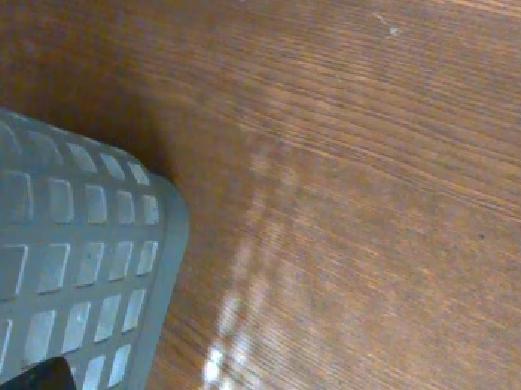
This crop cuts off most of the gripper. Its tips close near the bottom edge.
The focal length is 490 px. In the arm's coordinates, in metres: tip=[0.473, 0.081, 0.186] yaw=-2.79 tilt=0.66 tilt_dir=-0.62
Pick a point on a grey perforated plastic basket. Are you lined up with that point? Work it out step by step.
Grey perforated plastic basket: pixel (14, 227)
Where the gripper would land, going straight down: (453, 297)
Offset right in the image ≈ -0.156 m
Offset up in the image ≈ 0.034 m
Image right, in the arm's axes = (cos(yaw), sin(yaw)) = (cos(-2.79), sin(-2.79)) = (-0.939, -0.344)
Image up, in the arm's axes = (-sin(yaw), cos(yaw)) = (0.344, -0.939)
Move = offset right × image right + offset up × image up = -0.156 × (-0.939, -0.344) + 0.034 × (0.344, -0.939) = (0.158, 0.022) m
New position = tip + move = (0.473, 0.081) + (0.158, 0.022) = (0.631, 0.103) m
Length of the move = √(0.158² + 0.022²) = 0.160 m
Lined up (within 0.02 m)? 0.160 ≥ 0.02, so no
